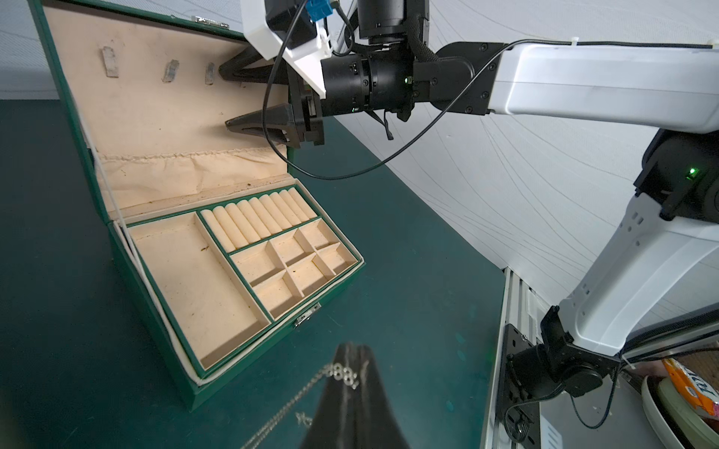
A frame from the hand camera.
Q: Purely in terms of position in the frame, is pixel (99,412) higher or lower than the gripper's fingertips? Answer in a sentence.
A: Pixel (99,412) is lower in the frame.
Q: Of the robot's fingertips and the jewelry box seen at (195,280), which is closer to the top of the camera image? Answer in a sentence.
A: The jewelry box seen at (195,280) is closer to the top edge than the robot's fingertips.
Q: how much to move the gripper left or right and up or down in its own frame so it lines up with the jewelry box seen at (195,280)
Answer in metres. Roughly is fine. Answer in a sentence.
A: Shift 0.15 meters to the left and 0.07 meters down.
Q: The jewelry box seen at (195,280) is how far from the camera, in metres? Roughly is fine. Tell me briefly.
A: Roughly 0.24 meters from the viewpoint.
